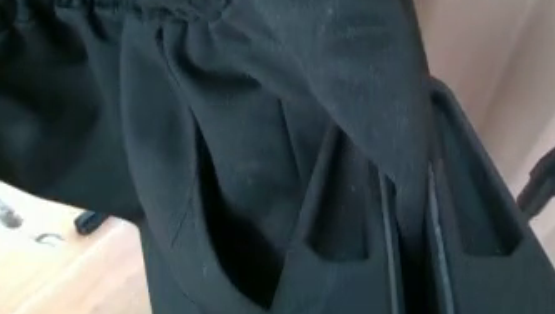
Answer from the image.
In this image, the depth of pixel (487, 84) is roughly 827 millimetres.
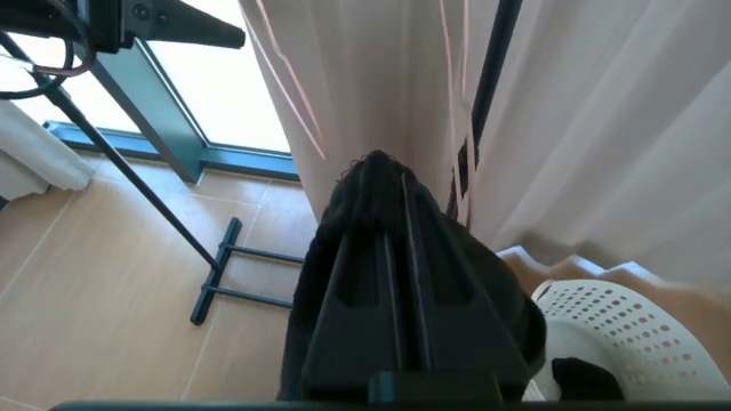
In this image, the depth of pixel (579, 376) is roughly 1058 millimetres.
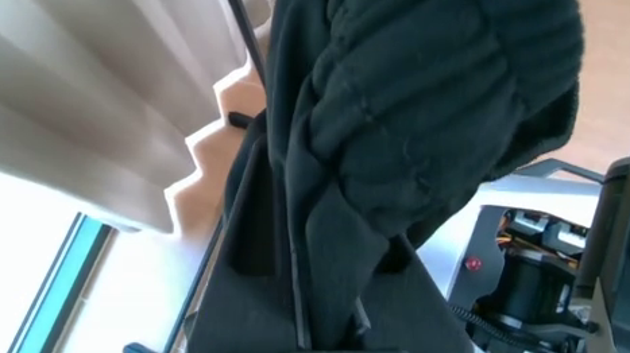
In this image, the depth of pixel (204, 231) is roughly 1280 millimetres.
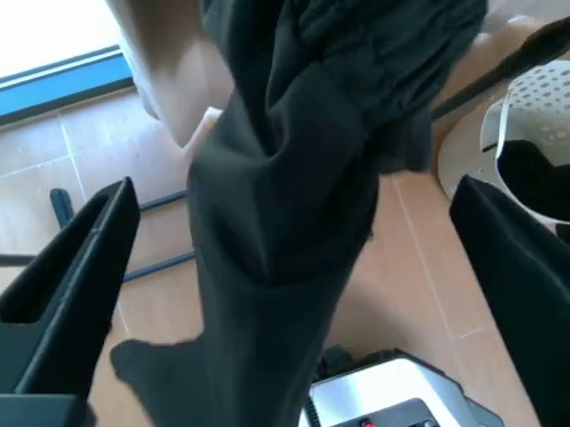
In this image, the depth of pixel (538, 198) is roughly 1058 millimetres.
